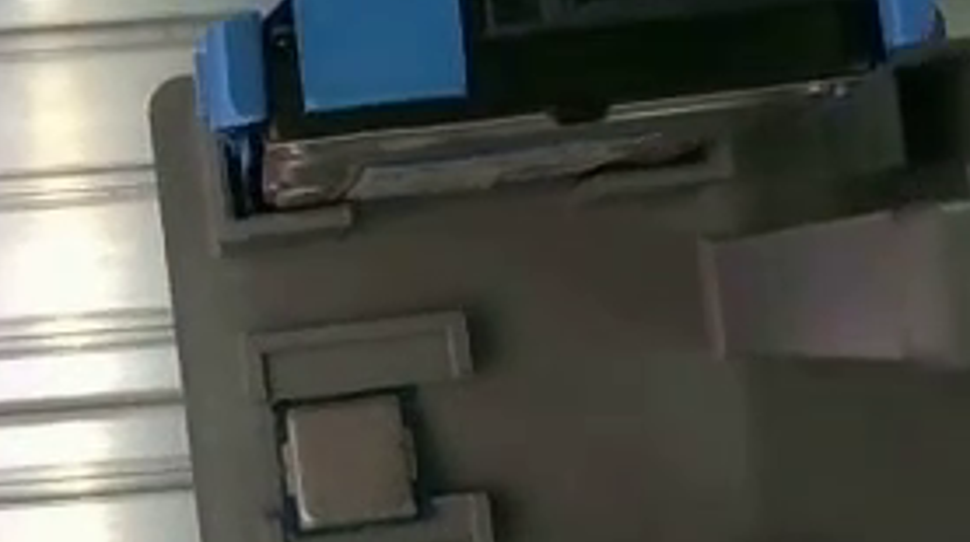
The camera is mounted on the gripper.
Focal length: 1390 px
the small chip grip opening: 3.3 cm
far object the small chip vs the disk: the small chip
